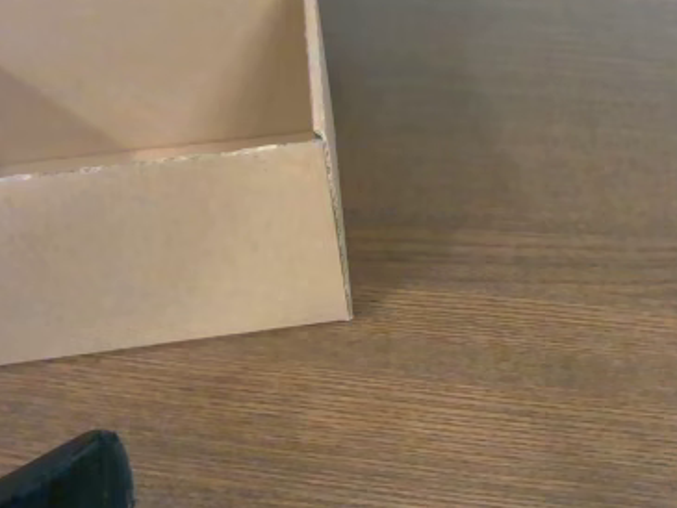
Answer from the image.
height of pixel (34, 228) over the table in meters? 0.078
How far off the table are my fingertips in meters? 0.129
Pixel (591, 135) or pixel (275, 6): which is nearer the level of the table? pixel (591, 135)
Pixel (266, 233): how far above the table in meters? 0.067
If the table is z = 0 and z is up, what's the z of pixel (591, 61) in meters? 0.000
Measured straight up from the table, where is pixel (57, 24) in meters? 0.075
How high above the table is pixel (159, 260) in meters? 0.056
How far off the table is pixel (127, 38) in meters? 0.066
